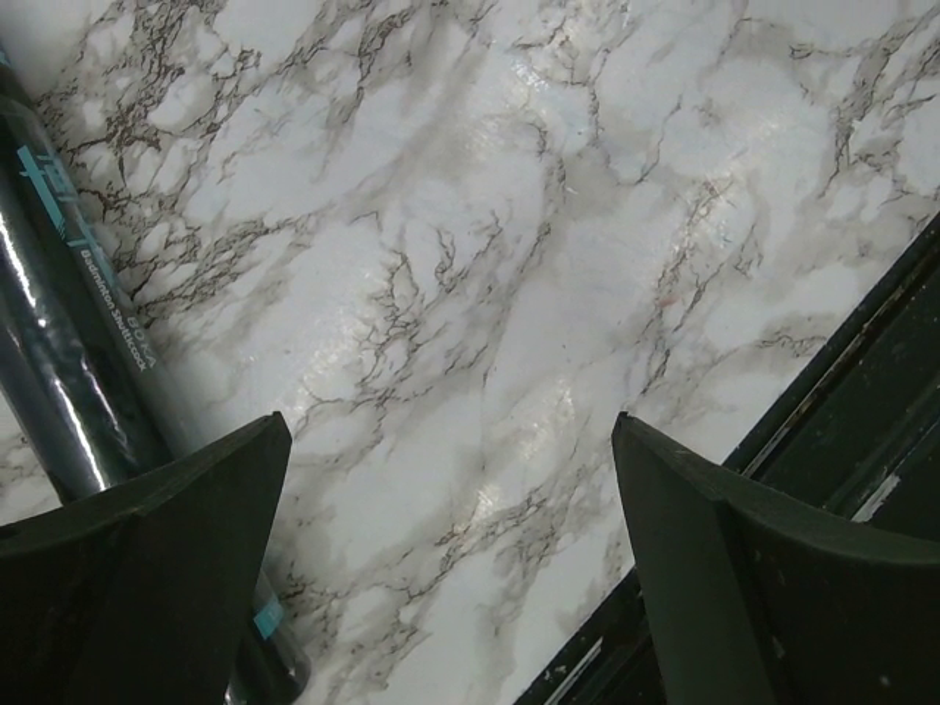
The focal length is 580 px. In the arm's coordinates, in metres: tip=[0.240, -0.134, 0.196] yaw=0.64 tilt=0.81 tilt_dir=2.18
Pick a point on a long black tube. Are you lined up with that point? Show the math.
Long black tube: pixel (85, 385)
Where the gripper would land if lowered vertically: (452, 371)
Error right in the image ≈ -0.170 m
Error up in the image ≈ -0.001 m
Image right, in the arm's axes = (cos(yaw), sin(yaw)) = (cos(0.64), sin(0.64)) = (0.802, 0.597)
Image up, in the arm's axes = (-sin(yaw), cos(yaw)) = (-0.597, 0.802)
Move = error right * image right + error up * image up = -0.170 * (0.802, 0.597) + (-0.001) * (-0.597, 0.802) = (-0.136, -0.102) m
Goal = tip + move = (0.240, -0.134) + (-0.136, -0.102) = (0.104, -0.236) m
Distance to move = sqrt((-0.136)^2 + (-0.102)^2) = 0.170 m
Lined up (within 0.02 m)? 0.170 >= 0.02, so no
